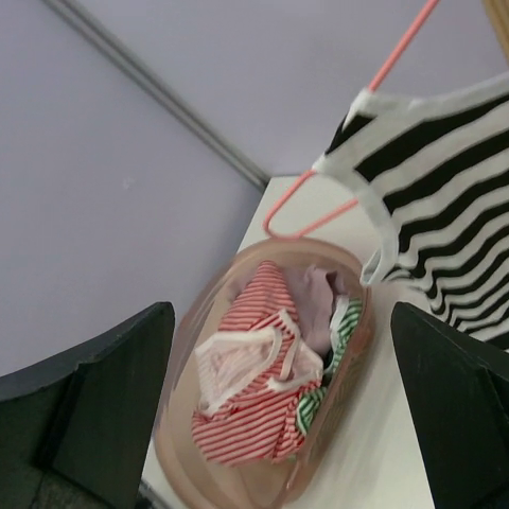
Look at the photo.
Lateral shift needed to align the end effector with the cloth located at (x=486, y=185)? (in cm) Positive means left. -14.3
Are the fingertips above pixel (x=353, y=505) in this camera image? yes
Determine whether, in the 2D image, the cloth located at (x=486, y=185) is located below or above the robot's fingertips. above
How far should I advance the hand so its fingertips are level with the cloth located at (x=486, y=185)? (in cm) 14.5
